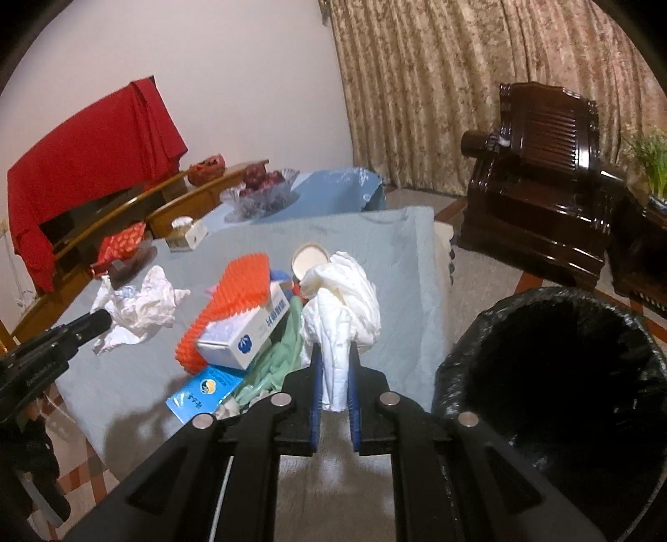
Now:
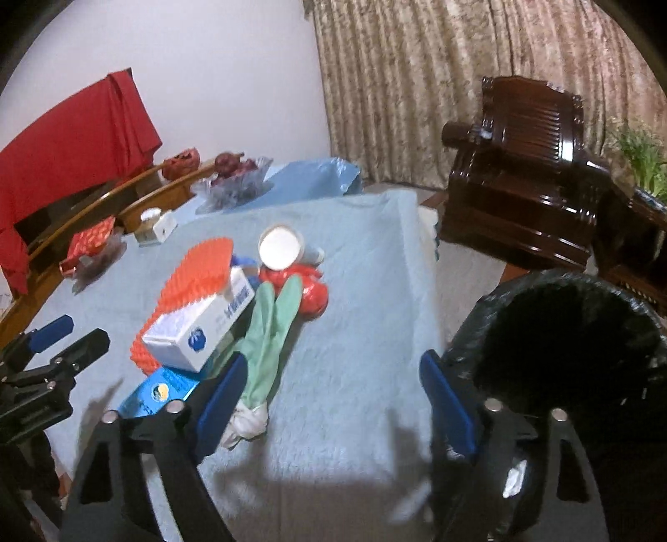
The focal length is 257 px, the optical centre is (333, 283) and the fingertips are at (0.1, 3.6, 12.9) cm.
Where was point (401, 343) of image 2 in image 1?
[411, 349]
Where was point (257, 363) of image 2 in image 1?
[290, 364]
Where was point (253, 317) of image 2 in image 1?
[287, 325]
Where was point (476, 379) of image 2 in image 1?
[470, 384]
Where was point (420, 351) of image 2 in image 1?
[426, 357]
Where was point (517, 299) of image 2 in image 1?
[512, 314]
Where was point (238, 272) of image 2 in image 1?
[276, 287]
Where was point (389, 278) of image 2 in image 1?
[405, 292]
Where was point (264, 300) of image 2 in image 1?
[297, 310]
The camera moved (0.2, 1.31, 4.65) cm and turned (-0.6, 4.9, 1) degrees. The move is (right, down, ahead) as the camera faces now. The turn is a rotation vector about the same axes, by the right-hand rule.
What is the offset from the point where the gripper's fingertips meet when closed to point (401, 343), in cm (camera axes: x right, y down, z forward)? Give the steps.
Same point in image 1: (411, 349)
Lens distortion: too large to triangulate
Estimated depth ≈ 20.5 cm
Right of the camera ≈ 5.6 cm
Down from the camera ≈ 5.0 cm
Offset = (right, down, depth) - fingertips = (5.6, 5.0, 20.5) - (0.1, 3.6, 12.9) = (5.5, 1.4, 7.6) cm
Between the fingers? no
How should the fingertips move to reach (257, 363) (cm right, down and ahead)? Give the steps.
Same point in image 1: (290, 364)
Lens distortion: too large to triangulate
Estimated depth ≈ 18.1 cm
Right of the camera ≈ -5.8 cm
Down from the camera ≈ 6.0 cm
Offset = (right, down, depth) - fingertips = (-5.8, 6.0, 18.1) - (0.1, 3.6, 12.9) = (-5.9, 2.4, 5.2) cm
Between the fingers? no
